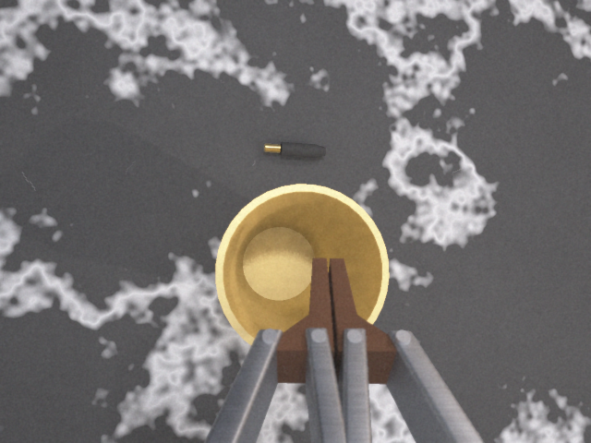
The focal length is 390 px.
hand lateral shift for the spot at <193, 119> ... 0.077 m left.
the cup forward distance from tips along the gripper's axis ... 0.068 m.
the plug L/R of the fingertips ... Left.
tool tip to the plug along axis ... 0.109 m.
